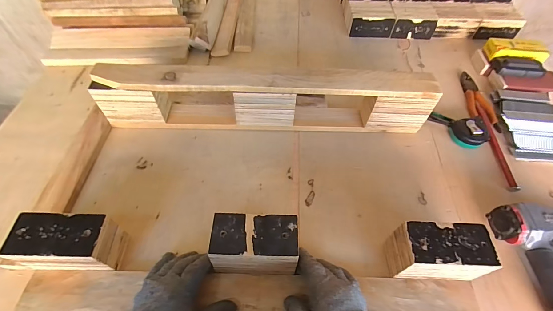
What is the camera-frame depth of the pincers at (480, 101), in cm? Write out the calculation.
Opposite edges: (459, 76), (500, 132)
True span across the view ≈ 16.5 cm
Apparent span = √((500 − 459)² + (132 − 76)²) = 69 px
Focal length ≈ 290 px
Depth = focal length × true span ÷ apparent span = 290 × 16.5 ÷ 69 = 69.3 cm
